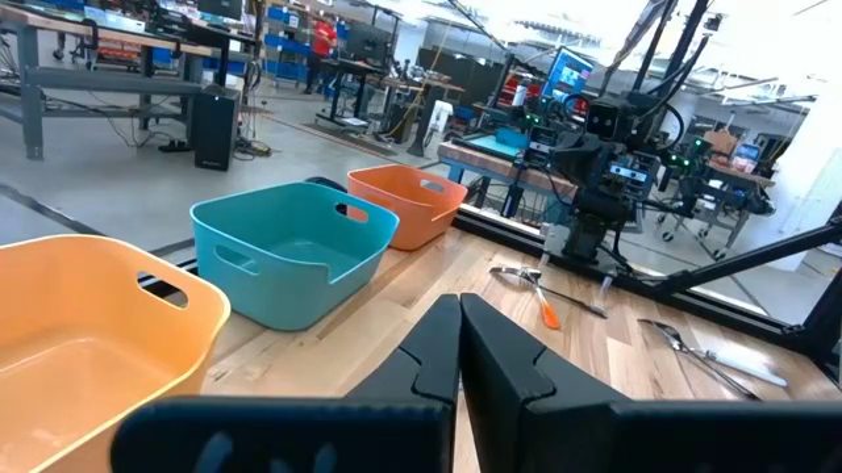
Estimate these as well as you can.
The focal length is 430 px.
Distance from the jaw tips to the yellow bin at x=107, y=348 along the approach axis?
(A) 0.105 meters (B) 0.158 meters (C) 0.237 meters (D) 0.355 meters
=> B
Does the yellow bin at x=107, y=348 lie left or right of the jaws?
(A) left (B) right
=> A
